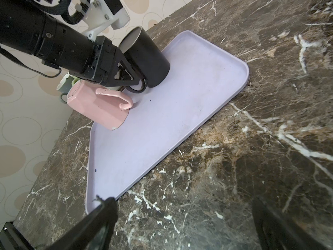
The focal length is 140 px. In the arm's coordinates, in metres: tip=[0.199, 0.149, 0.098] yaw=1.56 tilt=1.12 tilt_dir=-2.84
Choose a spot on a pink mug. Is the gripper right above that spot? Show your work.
Pink mug: pixel (97, 108)
Spot straight below the gripper: (227, 208)
Gap right in the image: about -0.238 m
Gap up in the image: about 0.184 m
Image right, in the arm's axes = (cos(yaw), sin(yaw)) = (cos(1.56), sin(1.56)) = (0.011, 1.000)
Image up, in the arm's axes = (-sin(yaw), cos(yaw)) = (-1.000, 0.011)
Move = gap right * image right + gap up * image up = -0.238 * (0.011, 1.000) + 0.184 * (-1.000, 0.011) = (-0.187, -0.236) m
Target = tip + move = (0.199, 0.149) + (-0.187, -0.236) = (0.012, -0.087) m
Length of the move = sqrt((-0.187)^2 + (-0.236)^2) = 0.301 m
Lined up (within 0.02 m)? 0.301 >= 0.02, so no
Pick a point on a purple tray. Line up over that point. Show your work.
Purple tray: pixel (170, 130)
Spot straight below the gripper: (227, 208)
Gap right in the image: about -0.085 m
Gap up in the image: about 0.121 m
Image right, in the arm's axes = (cos(yaw), sin(yaw)) = (cos(1.56), sin(1.56)) = (0.011, 1.000)
Image up, in the arm's axes = (-sin(yaw), cos(yaw)) = (-1.000, 0.011)
Move = gap right * image right + gap up * image up = -0.085 * (0.011, 1.000) + 0.121 * (-1.000, 0.011) = (-0.122, -0.084) m
Target = tip + move = (0.199, 0.149) + (-0.122, -0.084) = (0.077, 0.065) m
Length of the move = sqrt((-0.122)^2 + (-0.084)^2) = 0.148 m
Lined up already (within 0.02 m)? 0.148 >= 0.02, so no
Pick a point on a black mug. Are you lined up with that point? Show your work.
Black mug: pixel (146, 58)
Spot straight below the gripper: (227, 208)
Gap right in the image: about -0.110 m
Gap up in the image: about 0.261 m
Image right, in the arm's axes = (cos(yaw), sin(yaw)) = (cos(1.56), sin(1.56)) = (0.011, 1.000)
Image up, in the arm's axes = (-sin(yaw), cos(yaw)) = (-1.000, 0.011)
Move = gap right * image right + gap up * image up = -0.110 * (0.011, 1.000) + 0.261 * (-1.000, 0.011) = (-0.262, -0.107) m
Target = tip + move = (0.199, 0.149) + (-0.262, -0.107) = (-0.063, 0.042) m
Length of the move = sqrt((-0.262)^2 + (-0.107)^2) = 0.283 m
Lined up (within 0.02 m)? 0.283 >= 0.02, so no
